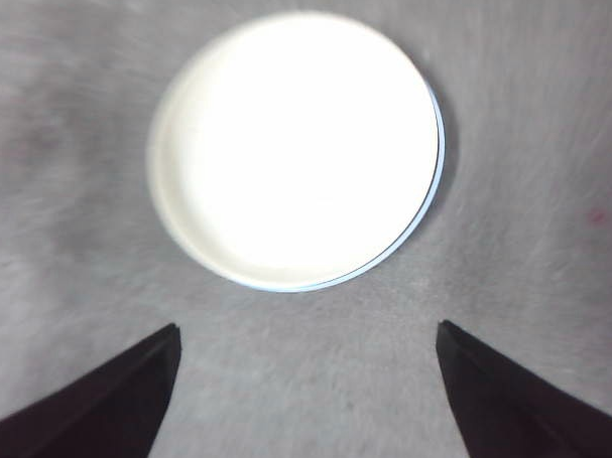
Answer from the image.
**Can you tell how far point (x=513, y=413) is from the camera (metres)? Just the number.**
0.084

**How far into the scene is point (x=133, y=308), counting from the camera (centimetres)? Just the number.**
34.9

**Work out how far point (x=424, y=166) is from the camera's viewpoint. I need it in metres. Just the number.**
0.306

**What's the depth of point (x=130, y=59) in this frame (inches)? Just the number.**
16.7

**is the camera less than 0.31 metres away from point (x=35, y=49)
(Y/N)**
N

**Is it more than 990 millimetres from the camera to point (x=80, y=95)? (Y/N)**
N

